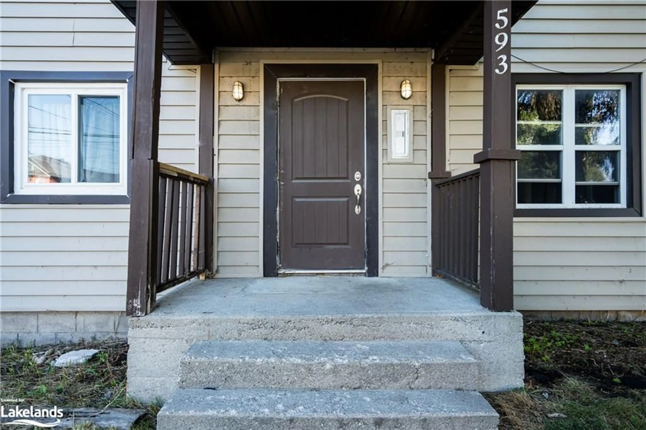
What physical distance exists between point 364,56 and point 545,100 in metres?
1.82

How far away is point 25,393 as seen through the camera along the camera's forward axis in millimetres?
2398

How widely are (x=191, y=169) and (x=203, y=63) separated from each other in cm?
99

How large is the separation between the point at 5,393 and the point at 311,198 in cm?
261

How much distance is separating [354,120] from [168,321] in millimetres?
2338

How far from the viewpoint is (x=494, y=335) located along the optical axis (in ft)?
7.27

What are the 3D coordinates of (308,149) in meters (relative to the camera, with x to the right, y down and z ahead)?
(-0.14, -0.62, 3.48)

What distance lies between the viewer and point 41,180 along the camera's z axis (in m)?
3.44

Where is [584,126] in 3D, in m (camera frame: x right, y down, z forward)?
(2.53, -0.86, 3.56)

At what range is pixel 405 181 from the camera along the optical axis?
137 inches

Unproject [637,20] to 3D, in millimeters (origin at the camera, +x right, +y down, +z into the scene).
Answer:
(3008, -1864, 3512)

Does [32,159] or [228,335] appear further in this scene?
[32,159]

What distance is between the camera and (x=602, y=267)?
351 centimetres

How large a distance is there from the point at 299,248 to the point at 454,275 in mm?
1398

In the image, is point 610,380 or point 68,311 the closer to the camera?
point 610,380

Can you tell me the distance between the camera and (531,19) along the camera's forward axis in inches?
138

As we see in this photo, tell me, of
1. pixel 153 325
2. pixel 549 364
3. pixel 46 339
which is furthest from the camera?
pixel 46 339

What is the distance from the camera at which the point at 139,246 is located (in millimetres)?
2189

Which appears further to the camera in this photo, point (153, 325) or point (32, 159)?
point (32, 159)

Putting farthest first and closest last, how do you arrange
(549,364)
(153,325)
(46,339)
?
(46,339) → (549,364) → (153,325)

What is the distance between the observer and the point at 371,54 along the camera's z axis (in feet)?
11.3

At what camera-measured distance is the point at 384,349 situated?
2.12 meters

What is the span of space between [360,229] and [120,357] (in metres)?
2.29
